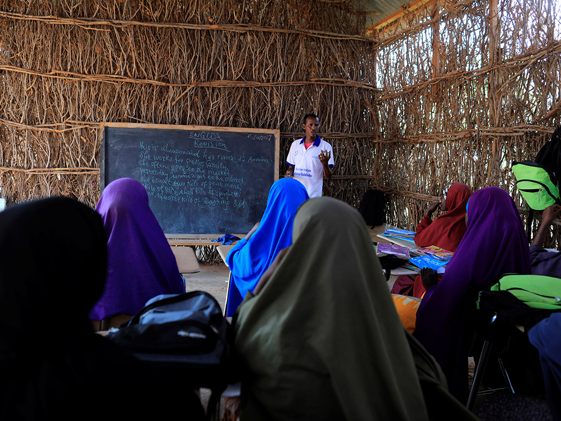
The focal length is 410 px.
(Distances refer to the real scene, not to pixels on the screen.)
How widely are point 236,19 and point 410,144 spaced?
2719mm

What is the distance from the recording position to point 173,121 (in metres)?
5.21

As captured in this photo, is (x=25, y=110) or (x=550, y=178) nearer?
(x=550, y=178)

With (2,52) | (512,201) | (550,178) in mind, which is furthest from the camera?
(2,52)

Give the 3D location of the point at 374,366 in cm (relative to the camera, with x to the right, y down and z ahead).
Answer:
(25, 41, 109)

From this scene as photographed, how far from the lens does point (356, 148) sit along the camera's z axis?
19.3ft

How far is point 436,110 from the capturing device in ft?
15.6

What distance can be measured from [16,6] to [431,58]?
4907mm

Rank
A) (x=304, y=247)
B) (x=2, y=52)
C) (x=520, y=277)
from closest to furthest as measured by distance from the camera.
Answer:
1. (x=304, y=247)
2. (x=520, y=277)
3. (x=2, y=52)

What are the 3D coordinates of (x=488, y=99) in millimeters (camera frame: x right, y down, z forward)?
(1965, -1048, 3954)

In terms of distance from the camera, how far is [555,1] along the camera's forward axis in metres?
3.32

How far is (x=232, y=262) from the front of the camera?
2.69 meters

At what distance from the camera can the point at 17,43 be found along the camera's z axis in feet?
16.1

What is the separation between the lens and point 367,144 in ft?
19.5

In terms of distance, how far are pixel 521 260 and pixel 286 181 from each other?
53.1 inches

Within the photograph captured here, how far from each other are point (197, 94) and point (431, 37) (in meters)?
2.88

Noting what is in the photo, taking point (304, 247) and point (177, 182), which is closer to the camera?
point (304, 247)

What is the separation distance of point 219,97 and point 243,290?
3355 mm

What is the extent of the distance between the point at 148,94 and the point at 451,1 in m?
3.63

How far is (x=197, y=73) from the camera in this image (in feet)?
17.2

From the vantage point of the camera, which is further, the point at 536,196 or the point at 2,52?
the point at 2,52

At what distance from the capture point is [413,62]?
512cm

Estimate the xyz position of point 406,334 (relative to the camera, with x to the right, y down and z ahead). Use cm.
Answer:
(42, 41, 137)
